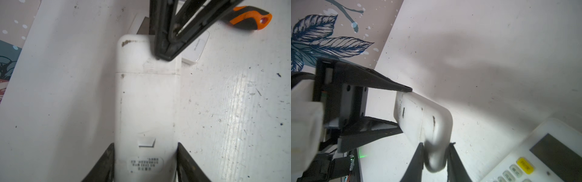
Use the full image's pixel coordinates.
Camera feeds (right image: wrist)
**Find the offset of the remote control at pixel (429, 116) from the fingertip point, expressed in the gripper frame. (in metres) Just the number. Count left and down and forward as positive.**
0.005, -0.025, 0.011

